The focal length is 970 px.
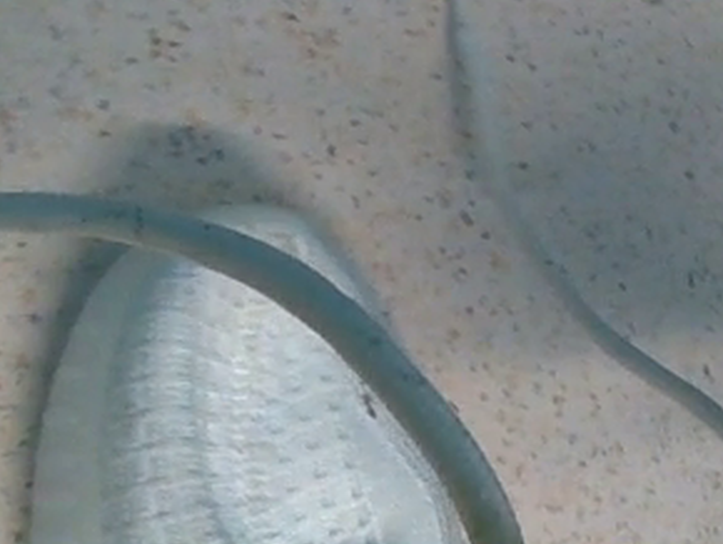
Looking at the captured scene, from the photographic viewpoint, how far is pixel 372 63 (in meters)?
0.257

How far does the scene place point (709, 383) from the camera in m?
0.319

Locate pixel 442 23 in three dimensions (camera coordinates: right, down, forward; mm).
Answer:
(23, -69, 272)

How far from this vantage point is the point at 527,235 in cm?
28.0

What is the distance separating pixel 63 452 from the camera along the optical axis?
0.624 ft

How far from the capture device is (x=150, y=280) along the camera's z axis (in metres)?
0.190

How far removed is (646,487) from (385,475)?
123 mm

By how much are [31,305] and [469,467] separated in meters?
0.143

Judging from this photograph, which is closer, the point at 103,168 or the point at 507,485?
the point at 103,168

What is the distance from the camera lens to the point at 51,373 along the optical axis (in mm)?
206

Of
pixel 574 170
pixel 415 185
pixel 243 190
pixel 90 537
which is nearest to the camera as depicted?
pixel 90 537

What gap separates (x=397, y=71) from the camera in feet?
0.858

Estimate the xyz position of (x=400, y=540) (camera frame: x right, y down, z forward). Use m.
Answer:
(0.009, 0.058, 0.209)

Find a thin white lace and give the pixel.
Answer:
(320,295)

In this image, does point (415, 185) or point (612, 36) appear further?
point (612, 36)

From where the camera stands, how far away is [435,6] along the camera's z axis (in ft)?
0.889

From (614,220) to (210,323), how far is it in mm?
156

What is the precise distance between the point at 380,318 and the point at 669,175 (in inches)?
5.05
